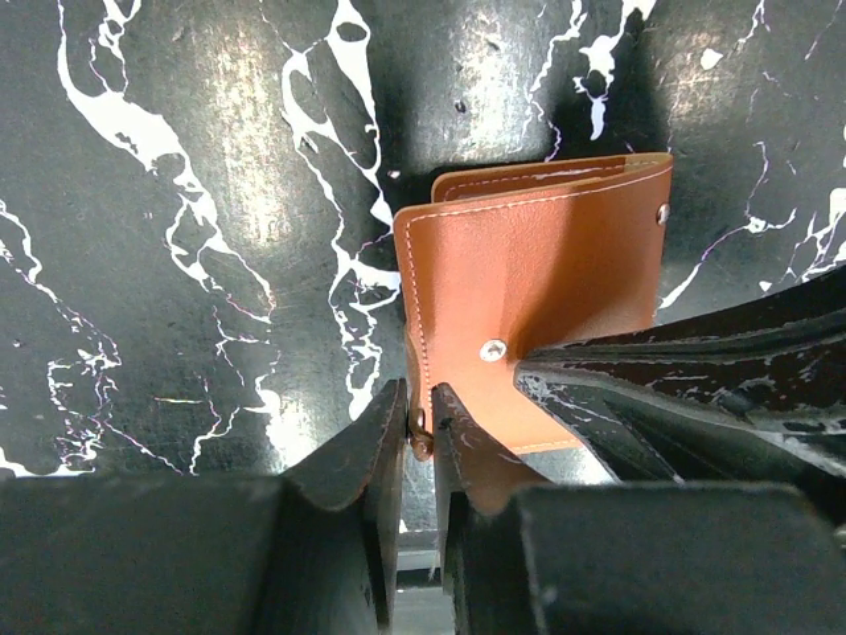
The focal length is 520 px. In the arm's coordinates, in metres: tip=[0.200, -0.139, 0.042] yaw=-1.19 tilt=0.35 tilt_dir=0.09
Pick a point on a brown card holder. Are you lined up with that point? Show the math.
Brown card holder: at (538, 254)
Where the gripper would land: (414, 360)
Gap right in the image ≈ 0.035 m
Gap up in the image ≈ 0.034 m
Image right, in the arm's axes = (cos(yaw), sin(yaw)) = (cos(-1.19), sin(-1.19)) = (0.372, -0.928)
Image up, in the arm's axes = (-sin(yaw), cos(yaw)) = (0.928, 0.372)
Move = gap right × image right + gap up × image up = 0.035 × (0.372, -0.928) + 0.034 × (0.928, 0.372) = (0.045, -0.020) m
New position = tip + move = (0.200, -0.139) + (0.045, -0.020) = (0.245, -0.159) m
Length of the move = √(0.045² + (-0.020)²) = 0.049 m
Lined up (within 0.02 m)? 0.049 ≥ 0.02, so no
